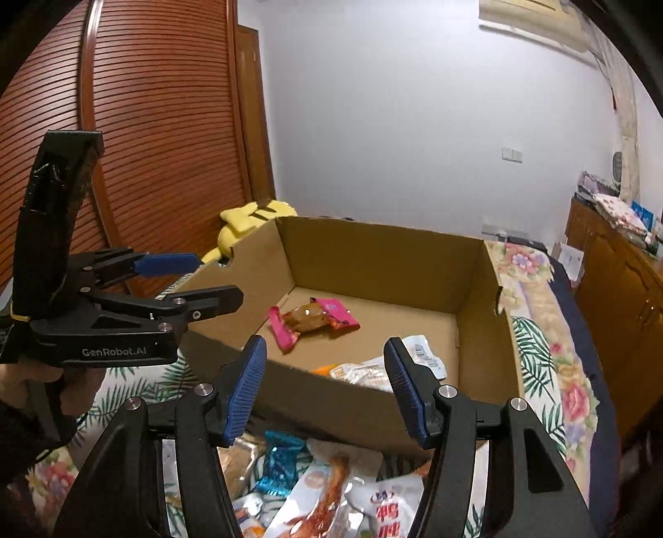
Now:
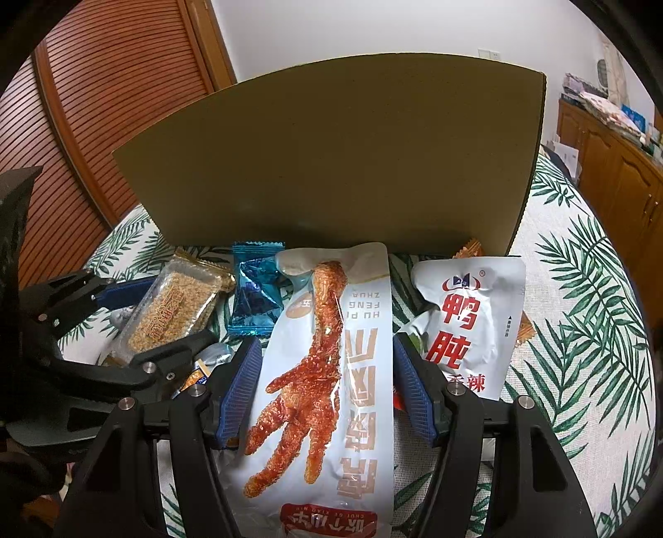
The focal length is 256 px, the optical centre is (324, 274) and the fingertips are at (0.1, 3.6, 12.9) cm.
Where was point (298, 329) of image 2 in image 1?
[310, 495]
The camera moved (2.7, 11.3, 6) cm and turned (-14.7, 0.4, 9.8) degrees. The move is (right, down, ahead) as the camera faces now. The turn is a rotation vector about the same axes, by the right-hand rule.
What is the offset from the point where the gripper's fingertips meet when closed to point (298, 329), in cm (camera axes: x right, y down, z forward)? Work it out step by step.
Match in image 1: (310, 495)
Lens distortion: too large to triangulate
Estimated depth ≈ 12.7 cm
Right of the camera = (x - centre x) * depth / focal length = (298 - 324) * 12.7 / 256 = -1.3 cm
Down from the camera = (y - centre y) * depth / focal length = (329 - 274) * 12.7 / 256 = 2.7 cm
Offset = (right, down, depth) - fingertips = (-1.3, 2.7, 12.7) - (0.1, 3.6, 12.9) = (-1.4, -0.9, -0.2) cm
Between the fingers? yes
